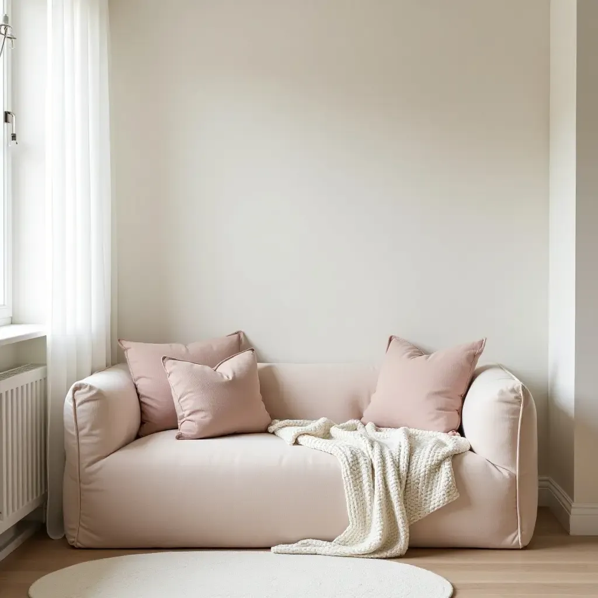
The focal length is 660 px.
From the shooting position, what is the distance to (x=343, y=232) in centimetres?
337

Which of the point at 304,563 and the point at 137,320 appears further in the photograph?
the point at 137,320

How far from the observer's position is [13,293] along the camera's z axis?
3047 millimetres

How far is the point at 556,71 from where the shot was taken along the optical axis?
3.20 meters

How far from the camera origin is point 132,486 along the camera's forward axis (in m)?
2.59

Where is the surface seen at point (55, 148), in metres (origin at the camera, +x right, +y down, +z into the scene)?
(-1.04, -0.65, 2.81)

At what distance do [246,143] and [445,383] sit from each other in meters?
1.56

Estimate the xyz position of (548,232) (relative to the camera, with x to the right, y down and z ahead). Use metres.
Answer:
(1.26, -0.34, 3.33)

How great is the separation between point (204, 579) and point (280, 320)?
1417 millimetres

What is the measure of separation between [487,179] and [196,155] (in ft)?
4.91

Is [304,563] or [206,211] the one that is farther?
[206,211]

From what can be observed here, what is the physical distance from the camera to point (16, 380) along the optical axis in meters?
2.55

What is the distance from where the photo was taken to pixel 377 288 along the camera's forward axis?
133 inches

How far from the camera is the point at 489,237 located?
3348mm

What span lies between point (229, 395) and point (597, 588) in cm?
158

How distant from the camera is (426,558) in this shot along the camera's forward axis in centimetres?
252

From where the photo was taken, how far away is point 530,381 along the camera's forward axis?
335cm

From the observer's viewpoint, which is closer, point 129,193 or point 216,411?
point 216,411

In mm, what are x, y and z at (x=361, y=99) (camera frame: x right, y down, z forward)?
(317, -1016, 3344)

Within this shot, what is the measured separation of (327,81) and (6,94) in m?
1.53

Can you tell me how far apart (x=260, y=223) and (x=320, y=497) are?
1448 mm
